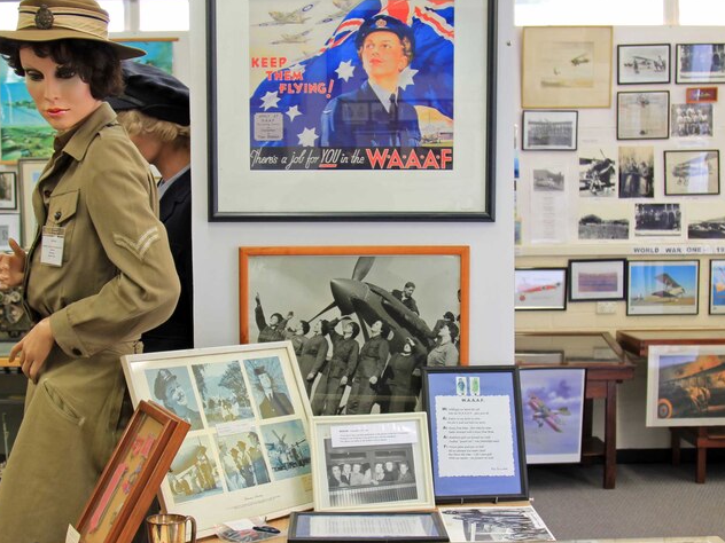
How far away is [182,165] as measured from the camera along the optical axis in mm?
2179

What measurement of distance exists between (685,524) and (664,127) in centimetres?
241

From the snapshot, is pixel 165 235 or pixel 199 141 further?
pixel 199 141

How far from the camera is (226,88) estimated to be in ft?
6.02

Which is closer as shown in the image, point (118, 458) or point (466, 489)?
point (118, 458)

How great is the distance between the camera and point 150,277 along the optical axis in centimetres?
146

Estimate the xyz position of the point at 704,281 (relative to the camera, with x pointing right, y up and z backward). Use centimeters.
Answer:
(218, -6, -493)

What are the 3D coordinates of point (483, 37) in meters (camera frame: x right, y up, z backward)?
(0.30, 0.57, -1.87)

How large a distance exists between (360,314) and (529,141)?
3.26 m

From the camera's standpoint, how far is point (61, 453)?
1.48 metres

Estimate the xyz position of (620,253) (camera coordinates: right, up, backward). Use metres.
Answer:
(1.63, 0.11, -4.88)

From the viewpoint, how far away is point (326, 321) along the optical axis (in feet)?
6.21

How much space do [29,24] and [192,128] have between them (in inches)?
18.0

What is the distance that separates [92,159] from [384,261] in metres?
0.74

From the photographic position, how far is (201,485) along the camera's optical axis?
5.26 ft

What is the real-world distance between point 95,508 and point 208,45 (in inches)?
42.8

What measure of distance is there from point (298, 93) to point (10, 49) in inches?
25.7

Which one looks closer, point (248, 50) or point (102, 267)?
point (102, 267)

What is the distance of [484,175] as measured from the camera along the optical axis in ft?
6.21

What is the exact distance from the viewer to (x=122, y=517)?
1.27 metres

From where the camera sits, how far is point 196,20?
183 cm
